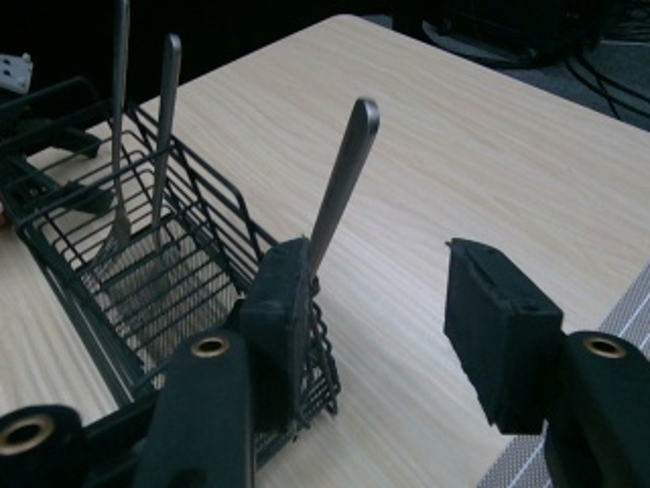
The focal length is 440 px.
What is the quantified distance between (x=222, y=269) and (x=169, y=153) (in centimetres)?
11.6

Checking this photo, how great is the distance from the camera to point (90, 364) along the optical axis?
30.4 cm

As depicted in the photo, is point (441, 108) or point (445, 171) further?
point (441, 108)

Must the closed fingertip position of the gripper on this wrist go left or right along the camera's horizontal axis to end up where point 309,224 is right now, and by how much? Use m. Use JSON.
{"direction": "left", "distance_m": 0.025}

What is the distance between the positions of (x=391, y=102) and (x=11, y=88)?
1.106 ft

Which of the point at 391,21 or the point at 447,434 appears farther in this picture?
the point at 391,21

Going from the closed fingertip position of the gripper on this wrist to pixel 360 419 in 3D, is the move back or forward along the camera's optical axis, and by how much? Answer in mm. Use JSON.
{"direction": "forward", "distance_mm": 149}

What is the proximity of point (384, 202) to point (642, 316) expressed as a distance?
0.20 m

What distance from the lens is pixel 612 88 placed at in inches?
58.91

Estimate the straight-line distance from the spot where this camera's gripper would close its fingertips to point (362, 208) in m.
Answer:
0.27

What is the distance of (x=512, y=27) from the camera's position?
5.204 ft

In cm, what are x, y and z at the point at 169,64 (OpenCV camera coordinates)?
(-6.4, -7.5, 18.4)

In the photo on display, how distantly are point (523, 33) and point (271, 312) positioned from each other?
72.69 inches

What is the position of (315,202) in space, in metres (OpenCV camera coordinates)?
(-0.008, -0.036, 0.385)

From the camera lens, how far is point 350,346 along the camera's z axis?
293 mm

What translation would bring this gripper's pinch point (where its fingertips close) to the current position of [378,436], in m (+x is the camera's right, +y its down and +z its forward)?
(0.019, 0.105, 0.143)

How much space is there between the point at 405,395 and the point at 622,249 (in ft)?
0.66

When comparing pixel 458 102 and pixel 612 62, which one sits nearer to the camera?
pixel 458 102

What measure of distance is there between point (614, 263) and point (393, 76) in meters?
0.32

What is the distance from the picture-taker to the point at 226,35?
50.61 inches

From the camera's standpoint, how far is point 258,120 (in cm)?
47.6

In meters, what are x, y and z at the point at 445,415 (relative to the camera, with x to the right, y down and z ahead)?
(0.071, 0.101, 0.258)

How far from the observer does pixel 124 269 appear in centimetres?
34.5

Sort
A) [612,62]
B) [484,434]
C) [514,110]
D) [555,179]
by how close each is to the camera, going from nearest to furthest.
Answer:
[484,434] → [555,179] → [514,110] → [612,62]

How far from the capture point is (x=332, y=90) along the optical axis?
50.0 cm

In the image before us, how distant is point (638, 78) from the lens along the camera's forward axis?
4.966 ft

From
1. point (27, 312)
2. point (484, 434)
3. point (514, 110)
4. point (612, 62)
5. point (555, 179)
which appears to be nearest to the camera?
point (484, 434)
